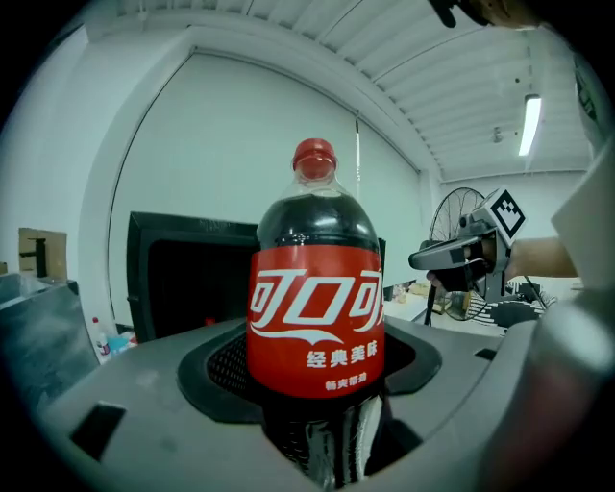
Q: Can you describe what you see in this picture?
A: A wide fisheye view shows a cola bottle with a red label and red cap close in front of me, with a dark screen-like object behind it, another handheld device with a marker cube on the right, and a bright white room around them.
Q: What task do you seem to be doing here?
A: I seem to be reaching for or grasping a bottle of cola with the gripper.
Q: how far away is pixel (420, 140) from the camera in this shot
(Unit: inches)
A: 64
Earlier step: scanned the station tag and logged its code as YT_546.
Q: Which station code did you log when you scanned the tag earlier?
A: The station code I logged was YT_546.
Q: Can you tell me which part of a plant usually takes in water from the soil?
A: The roots usually take in water from the soil.
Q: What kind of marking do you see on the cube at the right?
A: It has a black and white square marker pattern, like a fiducial tag.
